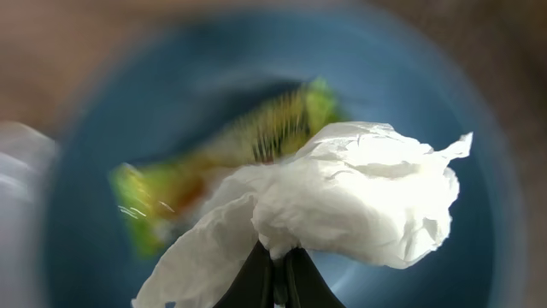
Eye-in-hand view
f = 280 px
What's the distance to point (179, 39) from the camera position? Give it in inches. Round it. The camera is 6 inches from point (179, 39).
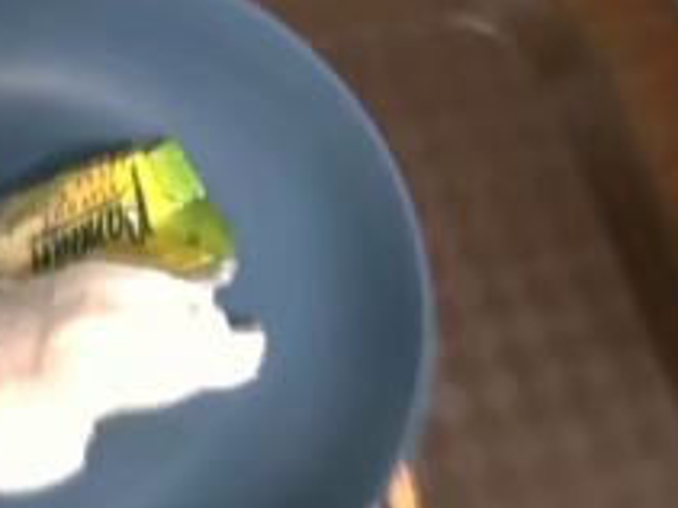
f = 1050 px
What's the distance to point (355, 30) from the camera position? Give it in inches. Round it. The camera is 14 inches from point (355, 30).
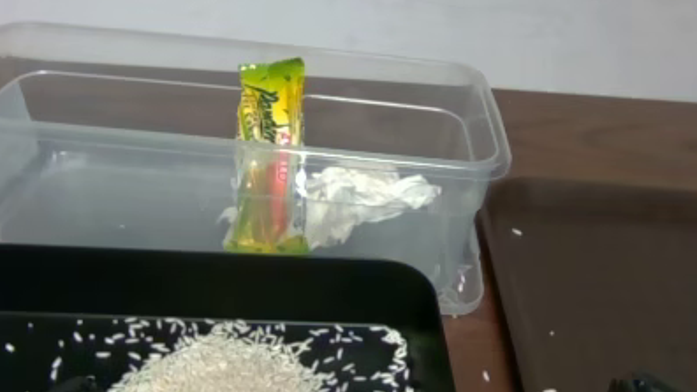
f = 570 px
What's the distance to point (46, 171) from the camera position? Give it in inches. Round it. The camera is 12 inches from point (46, 171).
